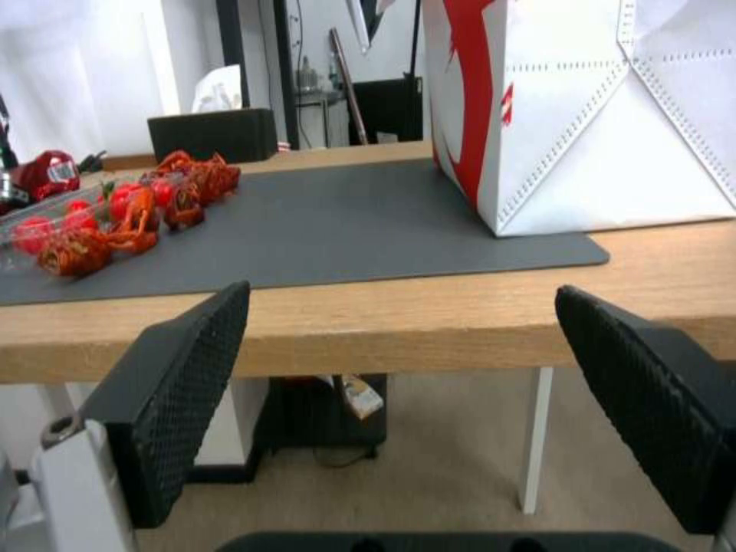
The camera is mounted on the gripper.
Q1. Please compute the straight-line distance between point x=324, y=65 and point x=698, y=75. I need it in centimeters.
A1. 278.5 cm

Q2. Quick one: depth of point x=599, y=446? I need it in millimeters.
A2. 1221 mm

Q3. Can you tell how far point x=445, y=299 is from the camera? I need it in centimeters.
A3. 22.1 cm

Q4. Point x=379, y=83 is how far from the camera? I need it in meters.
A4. 2.768 m

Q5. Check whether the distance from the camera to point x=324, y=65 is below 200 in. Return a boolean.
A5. true

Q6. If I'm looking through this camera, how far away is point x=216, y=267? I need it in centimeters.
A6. 29.4 cm

